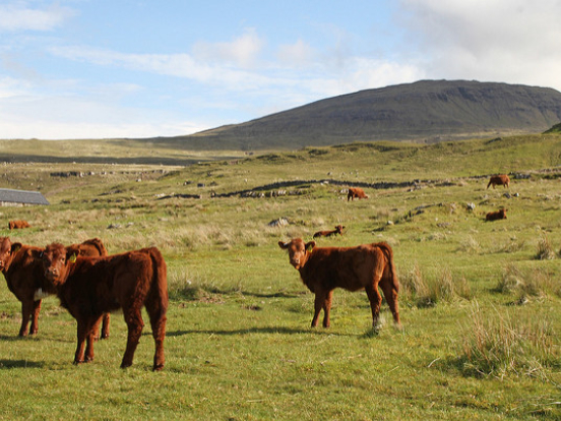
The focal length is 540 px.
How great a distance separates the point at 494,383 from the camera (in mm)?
7514

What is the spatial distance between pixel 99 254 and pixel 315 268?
483 cm

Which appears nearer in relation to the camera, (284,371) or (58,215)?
(284,371)

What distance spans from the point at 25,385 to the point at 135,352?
216 cm

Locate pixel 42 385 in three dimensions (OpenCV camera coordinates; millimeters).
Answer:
(-3437, 2529, 7730)

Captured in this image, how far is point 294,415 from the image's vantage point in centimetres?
655

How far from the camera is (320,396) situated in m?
7.23

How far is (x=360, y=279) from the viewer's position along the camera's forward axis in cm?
1107

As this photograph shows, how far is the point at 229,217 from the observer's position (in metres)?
37.7

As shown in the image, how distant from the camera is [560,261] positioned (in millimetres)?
16976

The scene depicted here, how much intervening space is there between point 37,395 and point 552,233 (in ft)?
73.8

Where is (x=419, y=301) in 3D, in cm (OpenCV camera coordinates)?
(350, 230, 1363)

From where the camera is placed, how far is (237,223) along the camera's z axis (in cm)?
3351

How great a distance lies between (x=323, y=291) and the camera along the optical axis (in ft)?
38.0

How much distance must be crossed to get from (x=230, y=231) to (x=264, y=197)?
2322 centimetres

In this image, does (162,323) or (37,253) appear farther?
(37,253)

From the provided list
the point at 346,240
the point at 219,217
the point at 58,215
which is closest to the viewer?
the point at 346,240

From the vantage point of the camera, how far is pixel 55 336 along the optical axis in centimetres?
1117

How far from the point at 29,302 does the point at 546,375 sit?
960 centimetres

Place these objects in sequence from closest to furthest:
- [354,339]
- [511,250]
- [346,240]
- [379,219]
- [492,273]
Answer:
[354,339] → [492,273] → [511,250] → [346,240] → [379,219]

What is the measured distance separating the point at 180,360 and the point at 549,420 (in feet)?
18.1

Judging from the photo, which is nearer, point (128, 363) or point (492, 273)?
point (128, 363)

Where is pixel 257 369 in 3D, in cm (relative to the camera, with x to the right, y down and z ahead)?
(-36, 251, 848)
